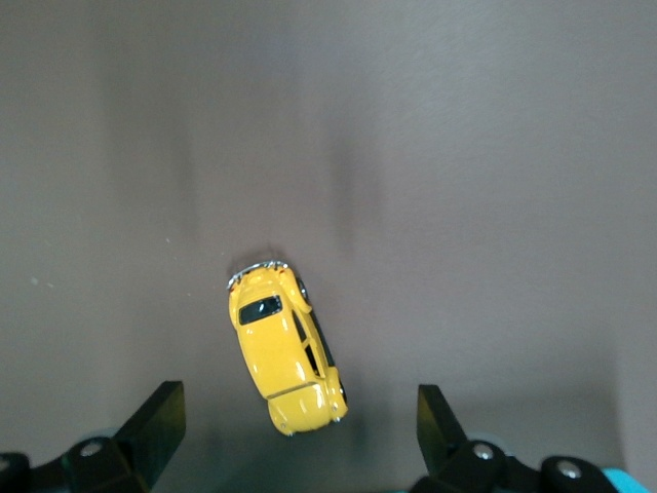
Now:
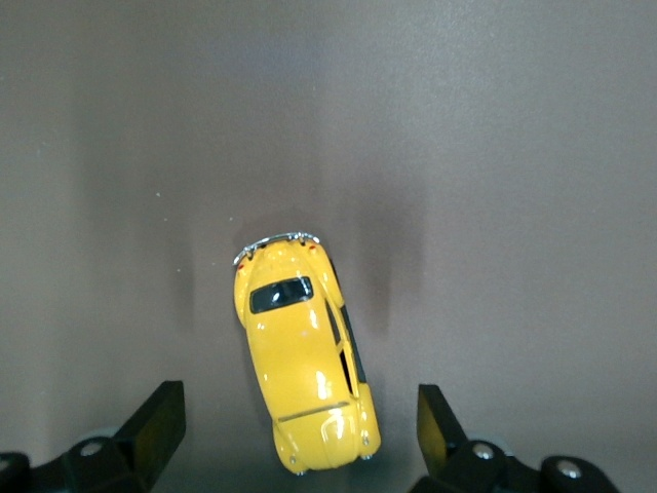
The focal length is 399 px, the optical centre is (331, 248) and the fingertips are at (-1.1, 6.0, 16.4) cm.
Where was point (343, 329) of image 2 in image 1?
[309, 329]
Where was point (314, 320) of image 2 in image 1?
[285, 325]
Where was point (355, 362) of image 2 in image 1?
[322, 351]
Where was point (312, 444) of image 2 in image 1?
[295, 413]
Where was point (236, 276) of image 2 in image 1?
[229, 297]
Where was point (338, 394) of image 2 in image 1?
[307, 377]
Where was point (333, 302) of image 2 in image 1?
[299, 310]
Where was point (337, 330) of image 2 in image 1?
[302, 331]
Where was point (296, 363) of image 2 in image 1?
[274, 357]
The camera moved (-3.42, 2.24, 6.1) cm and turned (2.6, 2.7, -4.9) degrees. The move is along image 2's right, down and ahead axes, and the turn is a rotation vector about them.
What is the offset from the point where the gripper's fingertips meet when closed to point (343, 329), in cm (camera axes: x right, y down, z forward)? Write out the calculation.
In image 1: (309, 329)
Lens distortion: small
Corrected for the turn = (309, 329) rotated by (-2.6, -2.7, 4.9) degrees = (282, 345)
Disparity in x = 282 - 343 = -61 px
Pixels from centre = 282 - 331 = -49 px
Depth = (focal length * move right - pixels from centre * move ahead) / disparity = (399 * (-3.42) - (-49) * 6.1) / (-61) = (-1364.58 - (-298.9)) / (-61) = -1065.68 / (-61) = 17.5 cm
Right of the camera = (x - centre x) * depth / focal length = (343 - 331) * 17.5 / 399 = 0.5 cm
Down from the camera = (y - centre y) * depth / focal length = (329 - 248) * 17.5 / 399 = 3.6 cm
From the fingertips = (right, down, depth) - fingertips = (0.5, 3.6, 17.5) - (-1.1, 6.0, 16.4) = (1.6, -2.4, 1.1) cm
Between the fingers? no
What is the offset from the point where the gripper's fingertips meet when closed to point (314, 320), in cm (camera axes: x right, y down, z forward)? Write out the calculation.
In image 1: (285, 325)
Lens distortion: small
Corrected for the turn = (285, 325) rotated by (-2.6, -2.7, 4.9) degrees = (258, 339)
Disparity in x = 258 - 314 = -56 px
Pixels from centre = 258 - 331 = -73 px
Depth = (focal length * move right - pixels from centre * move ahead) / disparity = (399 * (-3.42) - (-73) * 6.1) / (-56) = (-1364.58 - (-445.3)) / (-56) = -919.28 / (-56) = 16.4 cm
Right of the camera = (x - centre x) * depth / focal length = (314 - 331) * 16.4 / 399 = -0.7 cm
Down from the camera = (y - centre y) * depth / focal length = (320 - 248) * 16.4 / 399 = 3.0 cm
From the fingertips = (right, down, depth) - fingertips = (-0.7, 3.0, 16.4) - (-1.1, 6.0, 16.4) = (0.4, -3.0, 0.0) cm
Between the fingers? no
